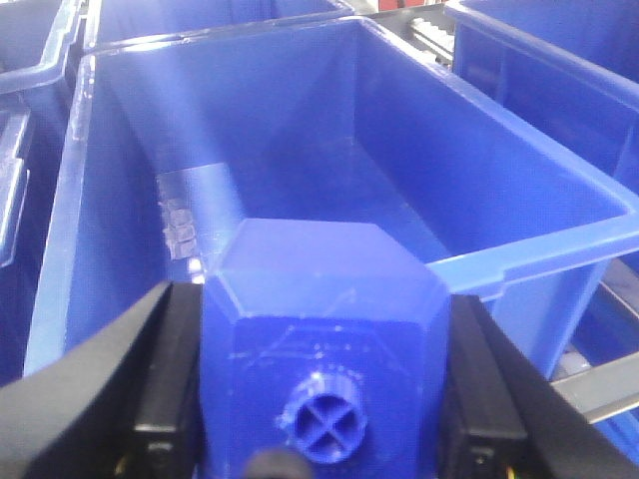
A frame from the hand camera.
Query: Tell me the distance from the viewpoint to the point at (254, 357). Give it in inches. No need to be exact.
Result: 3 inches
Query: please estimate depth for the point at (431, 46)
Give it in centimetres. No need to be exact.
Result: 109 centimetres
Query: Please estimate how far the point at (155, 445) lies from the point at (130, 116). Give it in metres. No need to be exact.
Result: 0.59 metres
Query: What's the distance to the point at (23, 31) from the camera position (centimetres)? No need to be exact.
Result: 71 centimetres
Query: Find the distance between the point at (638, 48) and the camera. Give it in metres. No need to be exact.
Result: 0.78 metres
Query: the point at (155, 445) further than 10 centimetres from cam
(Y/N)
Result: N
